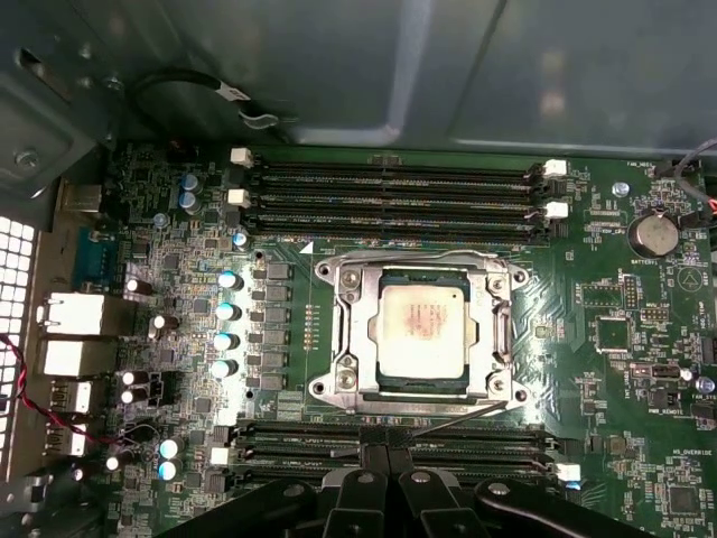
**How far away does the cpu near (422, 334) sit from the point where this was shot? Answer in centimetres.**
approx. 20.3 cm

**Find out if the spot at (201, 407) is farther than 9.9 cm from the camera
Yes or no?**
yes

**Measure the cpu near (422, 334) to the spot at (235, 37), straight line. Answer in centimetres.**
approx. 14.1 cm

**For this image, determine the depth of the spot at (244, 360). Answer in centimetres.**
approx. 20.9 cm

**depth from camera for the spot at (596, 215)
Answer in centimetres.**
approx. 22.0 cm

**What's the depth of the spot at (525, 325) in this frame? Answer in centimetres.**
approx. 21.1 cm

